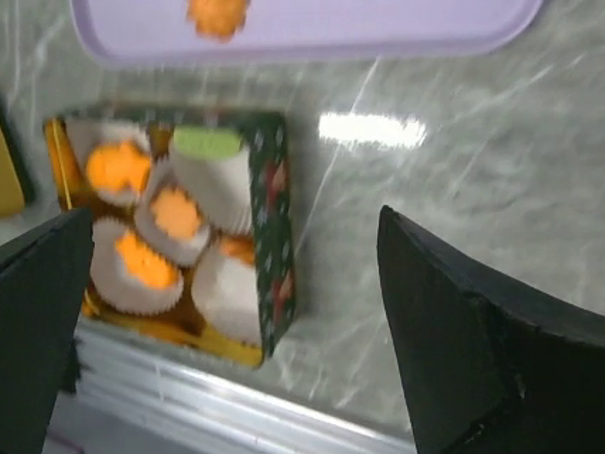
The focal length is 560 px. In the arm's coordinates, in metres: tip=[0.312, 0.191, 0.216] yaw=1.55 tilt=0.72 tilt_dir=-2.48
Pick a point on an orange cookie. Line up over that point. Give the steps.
Orange cookie: pixel (216, 4)
Going straight down, the gripper lands at: (417, 82)
Offset right in the picture ≈ -0.123 m
Offset up in the picture ≈ 0.040 m
Picture right, in the arm's axes = (cos(yaw), sin(yaw)) = (cos(1.55), sin(1.55)) = (0.021, 1.000)
Picture up, in the arm's axes = (-sin(yaw), cos(yaw)) = (-1.000, 0.021)
Move = offset right * picture right + offset up * picture up = -0.123 * (0.021, 1.000) + 0.040 * (-1.000, 0.021) = (-0.043, -0.122) m
Target = tip + move = (0.312, 0.191) + (-0.043, -0.122) = (0.269, 0.069) m
Distance to move = sqrt((-0.043)^2 + (-0.122)^2) = 0.129 m
Already lined up (within 0.02 m)? 0.129 >= 0.02, so no
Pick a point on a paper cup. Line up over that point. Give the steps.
Paper cup: pixel (116, 284)
Going straight down, the gripper lands at: (417, 82)
Offset right in the picture ≈ -0.220 m
Offset up in the picture ≈ -0.184 m
Picture right, in the arm's axes = (cos(yaw), sin(yaw)) = (cos(1.55), sin(1.55)) = (0.021, 1.000)
Picture up, in the arm's axes = (-sin(yaw), cos(yaw)) = (-1.000, 0.021)
Move = offset right * picture right + offset up * picture up = -0.220 * (0.021, 1.000) + (-0.184) * (-1.000, 0.021) = (0.179, -0.224) m
Target = tip + move = (0.312, 0.191) + (0.179, -0.224) = (0.491, -0.033) m
Distance to move = sqrt(0.179^2 + (-0.224)^2) = 0.287 m
Already lined up (within 0.02 m)? 0.287 >= 0.02, so no
